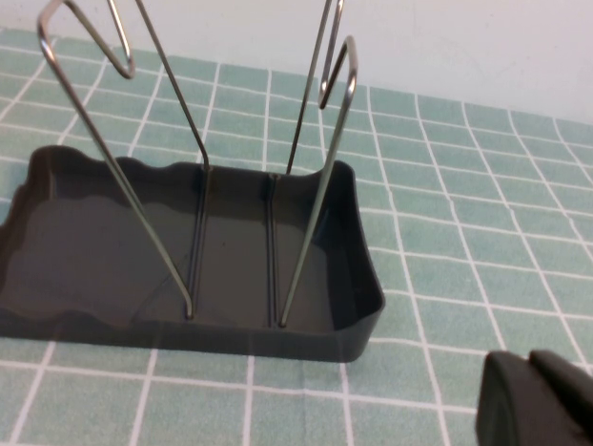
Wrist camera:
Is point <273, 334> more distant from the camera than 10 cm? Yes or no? Yes.
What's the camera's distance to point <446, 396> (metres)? Maybe 0.319 m.
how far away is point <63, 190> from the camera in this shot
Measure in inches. 15.0 in or so.
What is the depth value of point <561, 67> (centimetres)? Roughly 59.5 cm.
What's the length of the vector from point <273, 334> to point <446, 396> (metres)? 0.104 m or so.
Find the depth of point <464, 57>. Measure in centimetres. Depth: 58.3 cm.
